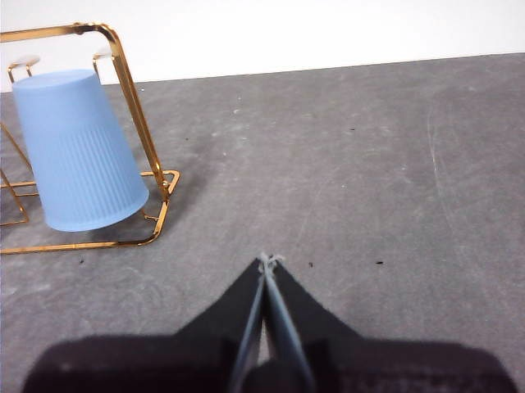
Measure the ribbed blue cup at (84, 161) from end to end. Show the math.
Actual size ≈ 11.5 cm
Edge pixels: (61, 71), (102, 226)
Size in pixels = sqrt((102 - 61)^2 + (226 - 71)^2) = 160 px
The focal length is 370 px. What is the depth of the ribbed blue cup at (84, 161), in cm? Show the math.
Depth = focal length * actual size / size in pixels = 370 * 11.5 / 160 = 26.6 cm
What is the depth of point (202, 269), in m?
0.297
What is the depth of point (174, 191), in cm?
39.8
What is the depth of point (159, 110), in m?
0.607
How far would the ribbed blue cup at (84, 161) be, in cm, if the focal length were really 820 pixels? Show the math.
Depth = focal length * actual size / size in pixels = 820 * 11.5 / 160 = 58.9 cm
